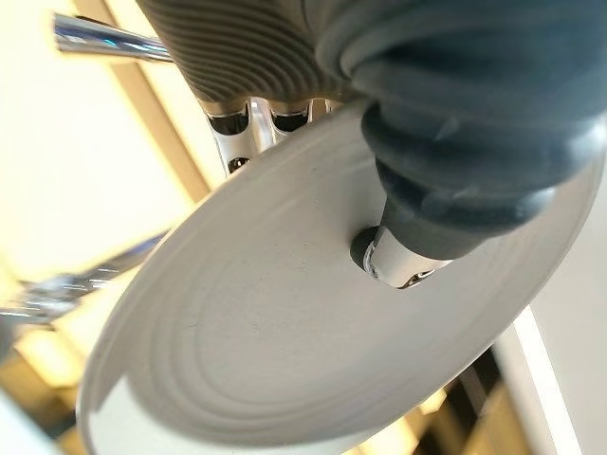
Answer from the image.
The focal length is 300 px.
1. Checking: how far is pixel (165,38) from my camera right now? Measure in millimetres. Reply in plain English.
Measured from the camera, pixel (165,38) is 72 mm away.
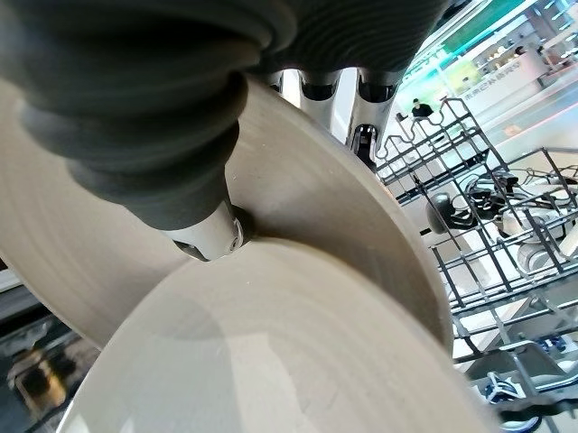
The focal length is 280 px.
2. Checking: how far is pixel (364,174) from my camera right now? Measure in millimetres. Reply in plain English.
Measured from the camera, pixel (364,174) is 88 mm away.
